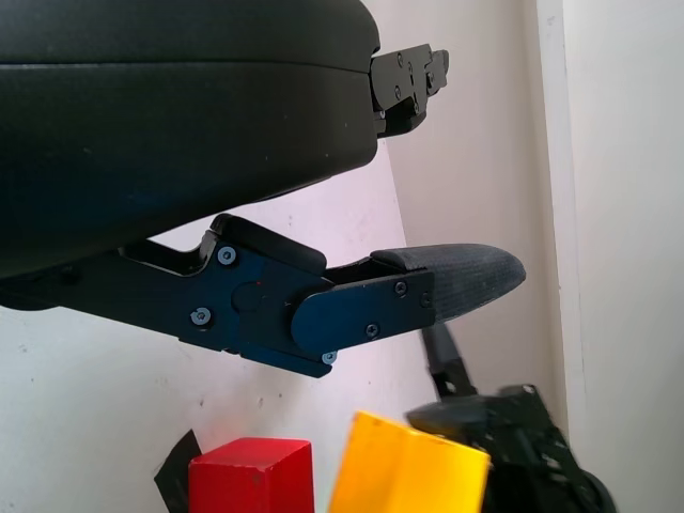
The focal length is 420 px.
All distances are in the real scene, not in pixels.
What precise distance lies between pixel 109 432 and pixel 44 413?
0.061 feet

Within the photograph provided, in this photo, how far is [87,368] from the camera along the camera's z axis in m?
0.108

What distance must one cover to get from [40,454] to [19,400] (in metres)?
0.014

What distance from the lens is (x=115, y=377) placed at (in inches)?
4.49

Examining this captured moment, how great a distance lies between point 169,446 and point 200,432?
0.50 inches

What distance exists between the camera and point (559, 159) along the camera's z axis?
29.3 centimetres

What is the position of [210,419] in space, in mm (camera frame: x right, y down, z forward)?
(-45, 57, 143)

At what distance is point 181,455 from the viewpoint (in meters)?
0.130

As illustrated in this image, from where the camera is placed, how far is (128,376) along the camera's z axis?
11.8 centimetres

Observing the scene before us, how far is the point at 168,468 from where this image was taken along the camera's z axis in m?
0.126

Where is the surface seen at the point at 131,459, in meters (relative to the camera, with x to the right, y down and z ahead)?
(-0.058, 0.058, 0.116)

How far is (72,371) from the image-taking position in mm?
104

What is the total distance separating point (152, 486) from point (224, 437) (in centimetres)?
3.1

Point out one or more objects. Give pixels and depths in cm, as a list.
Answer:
- red block (251, 475): 12.2 cm

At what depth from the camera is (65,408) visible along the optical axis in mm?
102
